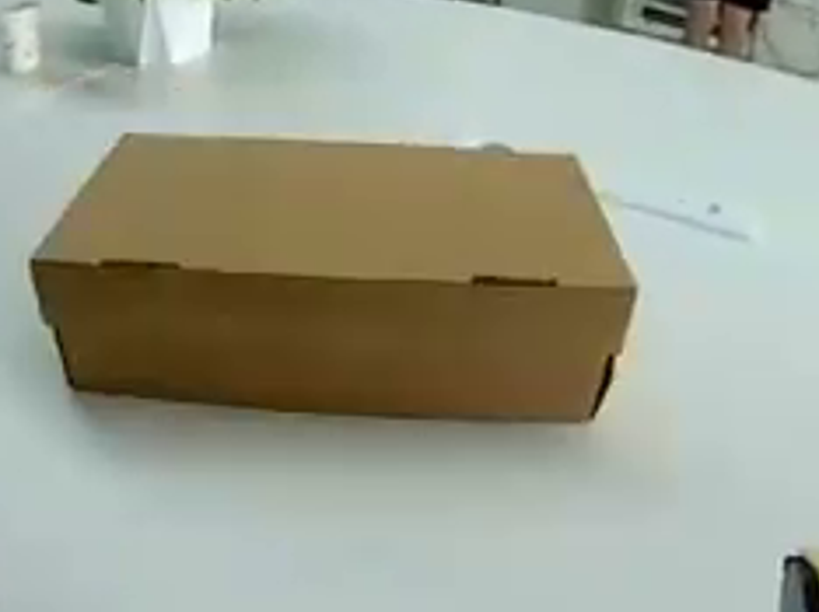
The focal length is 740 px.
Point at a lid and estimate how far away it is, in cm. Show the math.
Position in the image: (190, 201)
Edges: (73, 199), (605, 221)
Apparent span = sqrt((605 - 73)^2 + (221 - 199)^2) = 532 px
Real span ≈ 29.6 cm
Depth = focal length * real span / apparent span = 740 * 29.6 / 532 = 41.2 cm
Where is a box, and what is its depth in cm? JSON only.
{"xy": [330, 278], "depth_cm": 33.9}
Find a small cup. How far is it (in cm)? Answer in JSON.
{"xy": [19, 22], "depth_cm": 85.4}
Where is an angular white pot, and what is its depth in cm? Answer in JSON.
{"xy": [159, 26], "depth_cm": 86.2}
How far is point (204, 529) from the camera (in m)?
0.31
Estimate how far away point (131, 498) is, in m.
0.33
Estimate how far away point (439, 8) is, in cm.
122.0
